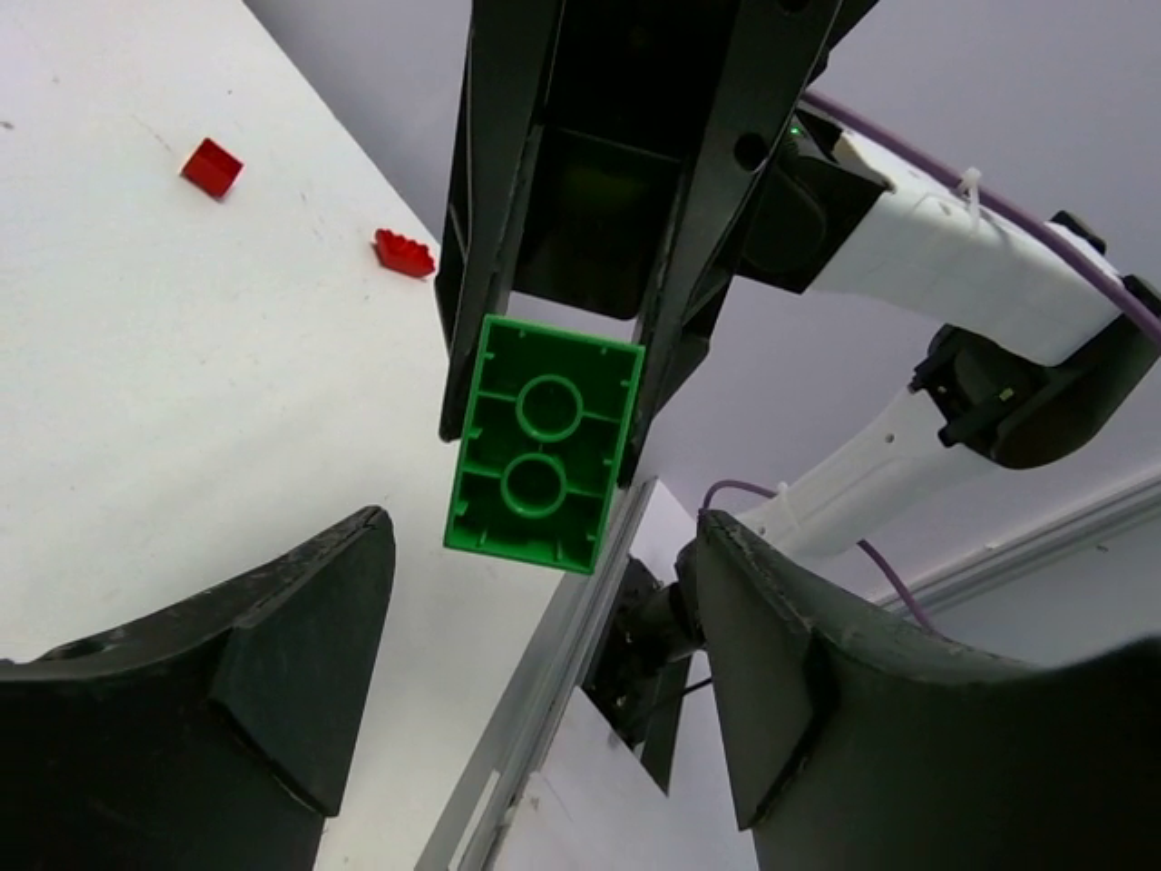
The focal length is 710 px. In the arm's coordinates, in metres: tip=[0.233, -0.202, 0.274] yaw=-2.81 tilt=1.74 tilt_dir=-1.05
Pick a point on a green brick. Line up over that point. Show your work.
Green brick: at (554, 391)
Spot straight below the gripper: (541, 522)
Offset right in the image ≈ -0.017 m
Offset up in the image ≈ 0.008 m
Image right, in the arm's axes = (cos(yaw), sin(yaw)) = (cos(-2.81), sin(-2.81)) = (-0.946, -0.326)
Image up, in the arm's axes = (-sin(yaw), cos(yaw)) = (0.326, -0.946)
Move = offset right × image right + offset up × image up = -0.017 × (-0.946, -0.326) + 0.008 × (0.326, -0.946) = (0.019, -0.002) m
New position = tip + move = (0.233, -0.202) + (0.019, -0.002) = (0.252, -0.204) m
Distance to move = √(0.019² + (-0.002)²) = 0.019 m
Already lined up (within 0.02 m)? 0.019 < 0.02, so yes
